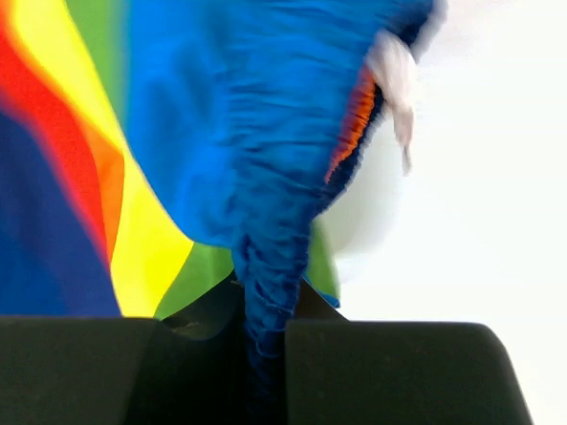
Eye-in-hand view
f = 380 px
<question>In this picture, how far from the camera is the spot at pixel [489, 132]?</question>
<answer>Approx. 225 millimeters</answer>
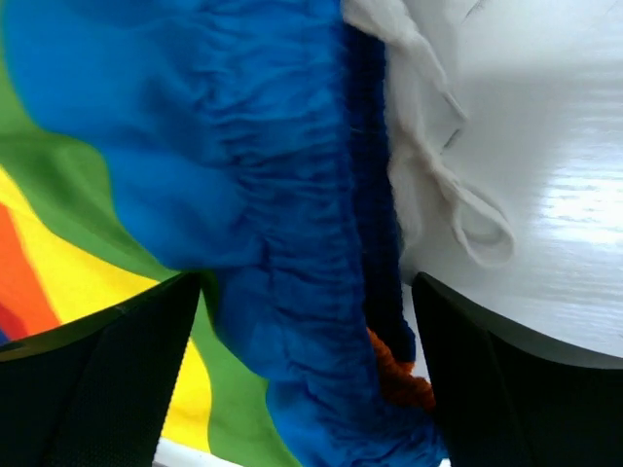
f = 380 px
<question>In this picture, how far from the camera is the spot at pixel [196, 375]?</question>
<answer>Approx. 183 millimeters</answer>
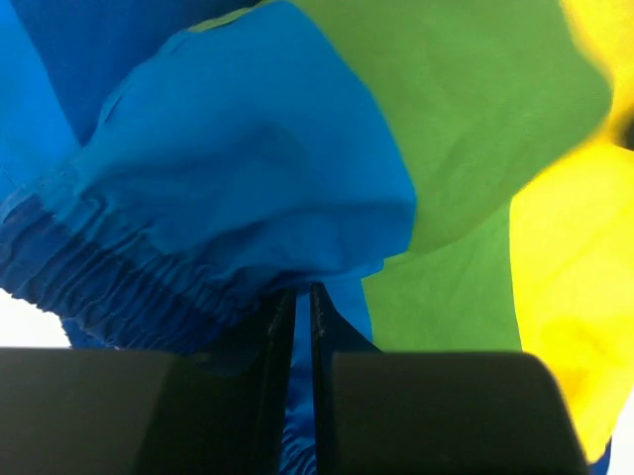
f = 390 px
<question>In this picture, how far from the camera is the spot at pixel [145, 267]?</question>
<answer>Approx. 110 millimeters</answer>
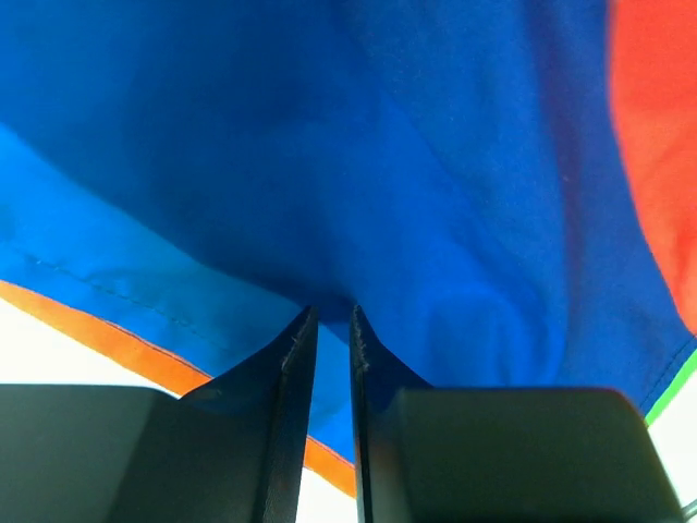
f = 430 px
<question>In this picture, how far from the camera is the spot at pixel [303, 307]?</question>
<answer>Approx. 142 millimeters</answer>
